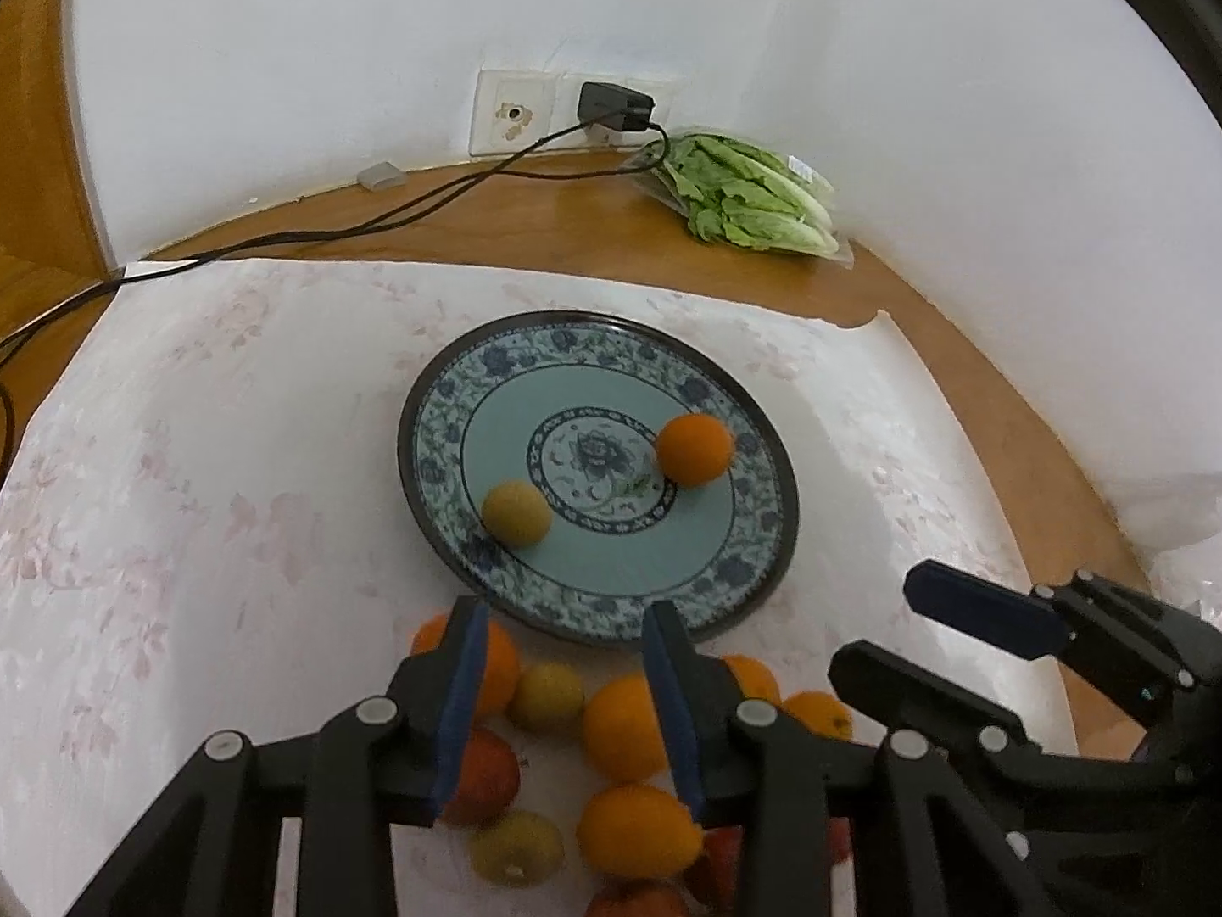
If the wall plug gets picked up only if it is not farther from the camera than the small yellow fruit at column 516, row 511, does the wall plug get picked up?
=> no
Would the claim that the blue patterned plate at column 497, row 374 is larger than the small yellow fruit at column 516, row 511 be incorrect for the real objects?
=> no
If rows were numbered upward starting from the bottom edge, which of the small yellow fruit at column 516, row 511 or the wall plug would be in a lower-numbered row?
=> the small yellow fruit
